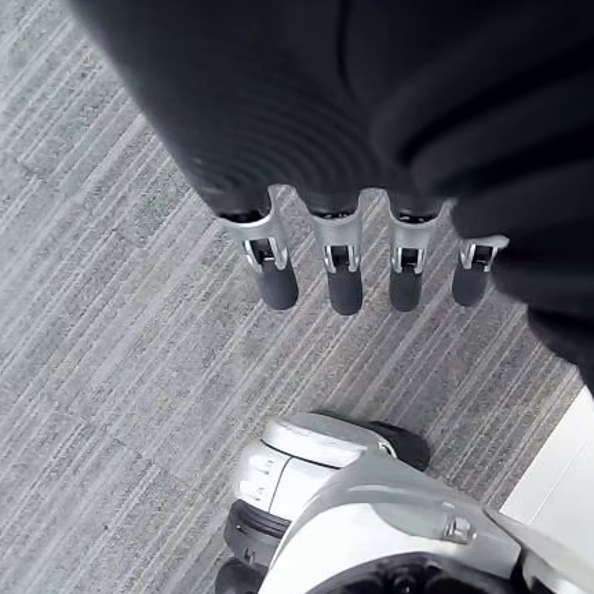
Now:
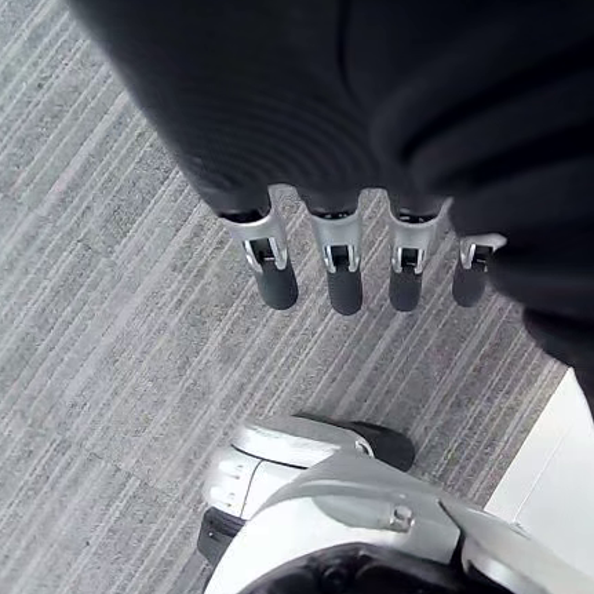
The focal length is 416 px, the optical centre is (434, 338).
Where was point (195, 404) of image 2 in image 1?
[217, 396]
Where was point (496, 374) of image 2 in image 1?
[516, 381]
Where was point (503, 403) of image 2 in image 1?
[521, 410]
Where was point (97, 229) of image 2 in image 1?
[131, 219]
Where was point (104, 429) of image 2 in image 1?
[128, 416]
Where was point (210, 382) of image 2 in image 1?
[233, 375]
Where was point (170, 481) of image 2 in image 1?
[189, 471]
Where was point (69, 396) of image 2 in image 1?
[96, 382]
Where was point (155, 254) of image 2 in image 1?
[186, 246]
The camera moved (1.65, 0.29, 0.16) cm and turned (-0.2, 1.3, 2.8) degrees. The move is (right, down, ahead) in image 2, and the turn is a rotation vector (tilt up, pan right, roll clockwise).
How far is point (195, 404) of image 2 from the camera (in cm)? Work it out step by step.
In image 1: (217, 396)
Lens distortion: small
Without the rotation = (217, 396) rotated by (0.2, -1.3, -2.8) degrees = (208, 406)
Parallax in x = 208 − 195 = 13 px
Pixels from centre = 208 − 434 = -226 px
Depth = (focal length × move right − pixels from centre × move ahead) / parallax = (416 × 1.65 − (-226) × 0.16) / 13 = (686.4 − (-36.16)) / 13 = 722.56 / 13 = 55.6 cm
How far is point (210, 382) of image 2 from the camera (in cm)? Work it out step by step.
In image 1: (233, 375)
Lens distortion: small
Without the rotation = (233, 375) rotated by (0.2, -1.3, -2.8) degrees = (223, 384)
Parallax in x = 223 − 210 = 13 px
Pixels from centre = 223 − 434 = -211 px
Depth = (focal length × move right − pixels from centre × move ahead) / parallax = (416 × 1.65 − (-211) × 0.16) / 13 = (686.4 − (-33.76)) / 13 = 720.16 / 13 = 55.4 cm
